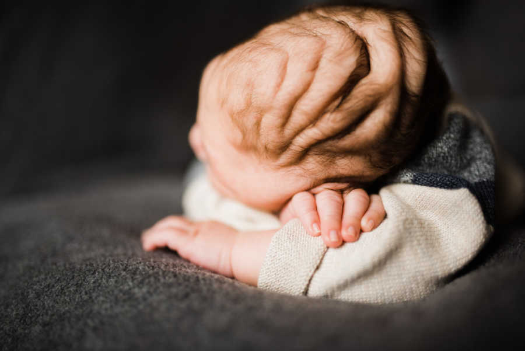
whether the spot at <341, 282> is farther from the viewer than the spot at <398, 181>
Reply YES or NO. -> NO
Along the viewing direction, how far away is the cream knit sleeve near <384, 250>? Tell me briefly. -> About 0.221 m.
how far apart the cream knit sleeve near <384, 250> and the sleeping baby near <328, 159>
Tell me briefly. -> roughly 0.047 m
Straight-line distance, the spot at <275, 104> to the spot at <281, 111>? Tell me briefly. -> About 0.004 m, straight-line.
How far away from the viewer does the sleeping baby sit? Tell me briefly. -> The sleeping baby sits about 0.238 m away.
